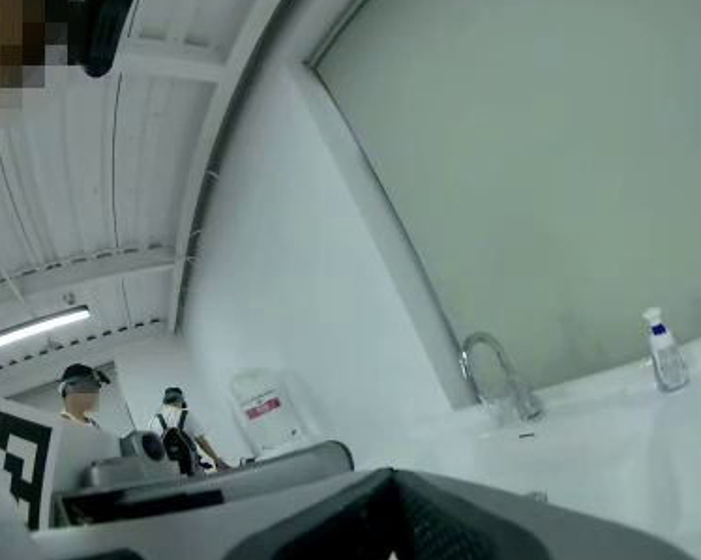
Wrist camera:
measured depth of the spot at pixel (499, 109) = 73.0 cm.
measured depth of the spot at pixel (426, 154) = 93.5 cm.
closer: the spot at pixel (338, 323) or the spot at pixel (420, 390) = The spot at pixel (420, 390).
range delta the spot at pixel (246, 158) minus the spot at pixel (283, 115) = 30.6 cm.
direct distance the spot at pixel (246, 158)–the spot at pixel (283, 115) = 41.2 cm.
